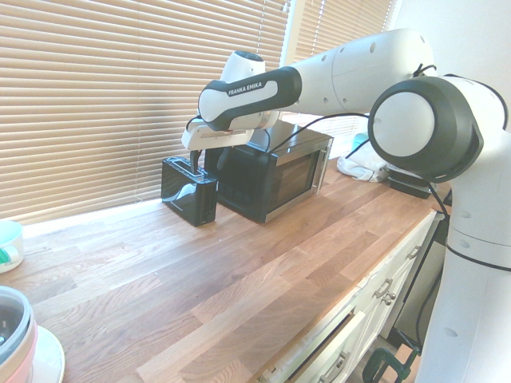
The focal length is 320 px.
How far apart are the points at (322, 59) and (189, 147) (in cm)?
40.8
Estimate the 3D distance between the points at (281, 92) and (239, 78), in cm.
22.2
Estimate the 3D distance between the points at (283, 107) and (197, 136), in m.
0.309
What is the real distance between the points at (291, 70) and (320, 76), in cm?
4.7
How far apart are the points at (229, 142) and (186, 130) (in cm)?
13.1
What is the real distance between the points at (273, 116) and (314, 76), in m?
0.204
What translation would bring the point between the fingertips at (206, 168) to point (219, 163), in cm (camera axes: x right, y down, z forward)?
3.5, -1.5, 1.8
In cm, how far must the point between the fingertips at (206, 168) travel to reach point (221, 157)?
5.4
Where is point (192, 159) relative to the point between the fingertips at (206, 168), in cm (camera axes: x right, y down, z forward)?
-2.7, -1.9, -6.0
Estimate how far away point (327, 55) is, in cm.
47.9
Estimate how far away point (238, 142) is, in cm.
87.7
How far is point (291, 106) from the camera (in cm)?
51.5
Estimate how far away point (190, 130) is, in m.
0.758
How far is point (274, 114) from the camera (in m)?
0.679
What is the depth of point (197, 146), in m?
0.795
